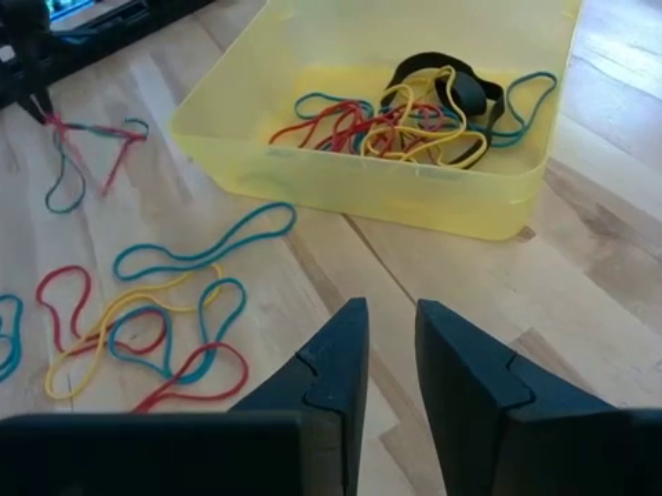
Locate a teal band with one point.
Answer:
(64, 155)

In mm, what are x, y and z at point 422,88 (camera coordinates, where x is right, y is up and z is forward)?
(76, 132, 368)

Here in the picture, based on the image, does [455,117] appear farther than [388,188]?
Yes

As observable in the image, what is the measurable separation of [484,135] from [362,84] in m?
0.134

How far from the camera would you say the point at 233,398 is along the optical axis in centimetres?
26.0

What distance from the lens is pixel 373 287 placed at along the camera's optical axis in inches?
10.94

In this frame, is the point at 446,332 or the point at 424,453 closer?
the point at 446,332

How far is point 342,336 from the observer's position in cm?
8.3

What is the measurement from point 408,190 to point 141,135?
0.999ft

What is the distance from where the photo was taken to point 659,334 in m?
0.216

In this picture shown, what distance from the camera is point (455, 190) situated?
241mm

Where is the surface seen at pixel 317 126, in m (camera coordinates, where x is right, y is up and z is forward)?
(-0.010, 0.102, 0.377)

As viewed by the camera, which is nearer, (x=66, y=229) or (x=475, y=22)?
(x=475, y=22)

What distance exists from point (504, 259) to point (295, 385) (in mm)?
227

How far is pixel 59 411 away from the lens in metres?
0.287

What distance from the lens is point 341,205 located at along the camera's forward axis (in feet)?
1.014

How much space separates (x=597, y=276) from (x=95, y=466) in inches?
10.45

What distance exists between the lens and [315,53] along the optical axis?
425mm
